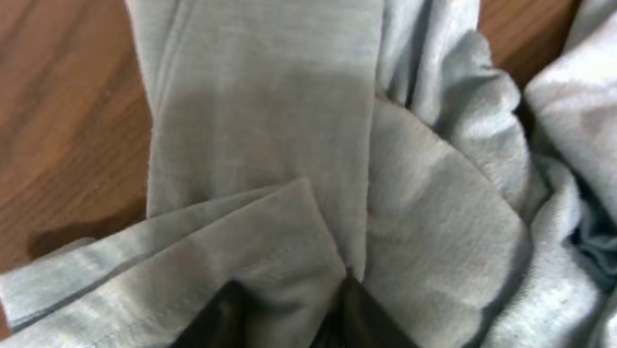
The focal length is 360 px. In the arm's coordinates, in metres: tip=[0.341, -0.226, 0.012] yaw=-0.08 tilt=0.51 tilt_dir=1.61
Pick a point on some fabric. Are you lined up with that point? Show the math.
Fabric: at (344, 163)
Spot straight below the gripper: (288, 309)
Error right in the image ≈ 0.015 m
Error up in the image ≈ 0.040 m
Image right, in the arm's axes = (cos(yaw), sin(yaw)) = (cos(-0.08), sin(-0.08)) = (0.997, -0.080)
Image up, in the arm's axes = (-sin(yaw), cos(yaw)) = (0.080, 0.997)
Move = error right × image right + error up × image up = 0.015 × (0.997, -0.080) + 0.040 × (0.080, 0.997) = (0.018, 0.039) m
Target = tip + move = (0.341, -0.226) + (0.018, 0.039) = (0.359, -0.187) m
Distance to move = √(0.018² + 0.039²) = 0.043 m
Lined up (within 0.02 m)? 0.043 ≥ 0.02, so no
